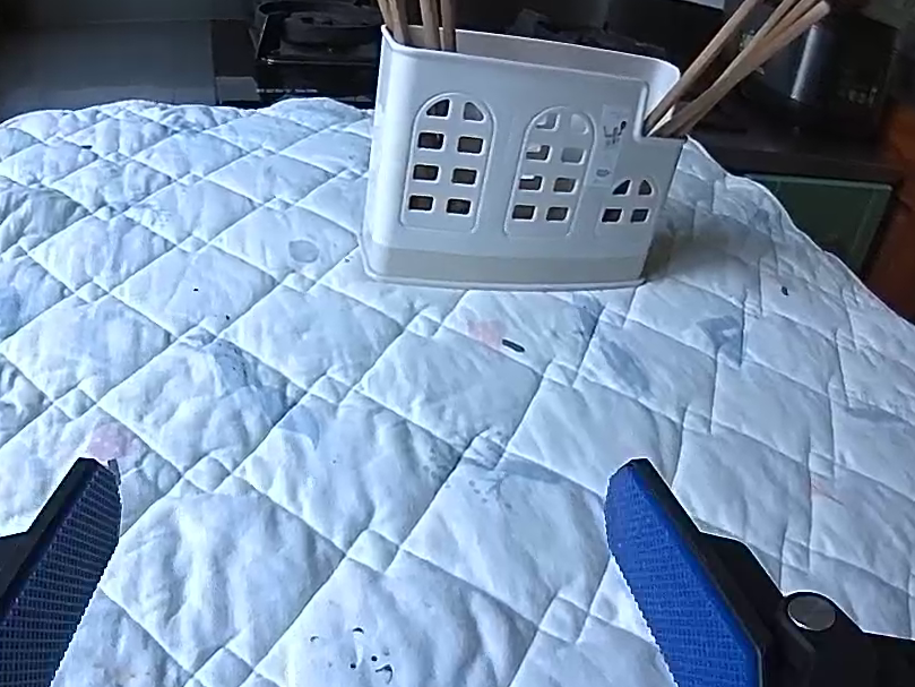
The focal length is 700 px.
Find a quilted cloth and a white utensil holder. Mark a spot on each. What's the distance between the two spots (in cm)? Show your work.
Quilted cloth: pixel (354, 454), depth ≈ 30.1 cm
White utensil holder: pixel (518, 165), depth ≈ 38.7 cm
Difference in the image plane ≈ 16.9 cm
Depth difference = 38.7 - 30.1 = 8.6 cm
Straight-line distance = sqrt(difference in the image plane^2 + depth difference^2) = sqrt(16.9^2 + 8.6^2) = 19.0 cm
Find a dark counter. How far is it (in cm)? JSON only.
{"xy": [83, 69], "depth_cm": 82.1}
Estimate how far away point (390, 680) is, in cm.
21.0
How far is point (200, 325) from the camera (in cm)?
37.2
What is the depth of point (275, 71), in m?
0.843
